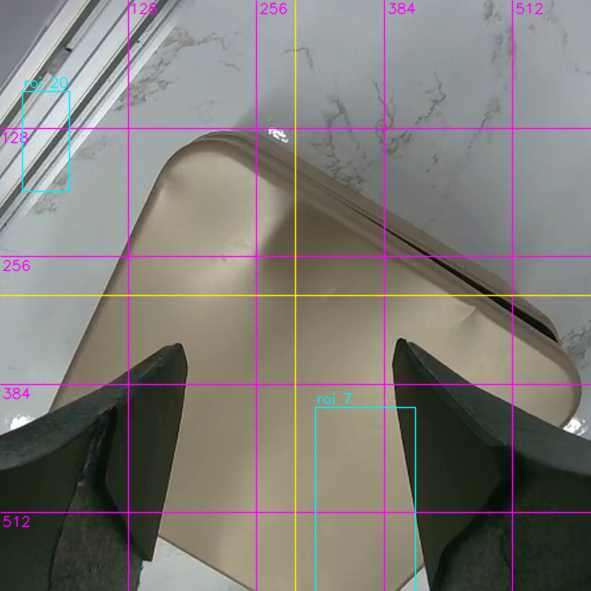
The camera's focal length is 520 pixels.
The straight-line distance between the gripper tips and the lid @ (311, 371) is 6.9 centimetres.
